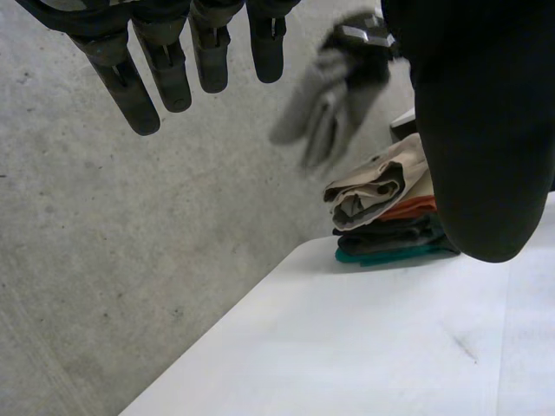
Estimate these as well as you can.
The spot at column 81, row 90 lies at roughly 0.63 meters from the camera.
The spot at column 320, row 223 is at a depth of 1.10 meters.
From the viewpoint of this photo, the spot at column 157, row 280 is 0.66 meters away.
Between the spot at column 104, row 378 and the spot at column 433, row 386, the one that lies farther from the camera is the spot at column 104, row 378.
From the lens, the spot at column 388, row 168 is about 0.52 meters away.
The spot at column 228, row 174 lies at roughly 0.86 meters from the camera.
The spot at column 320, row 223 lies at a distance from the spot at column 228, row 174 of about 0.38 meters.
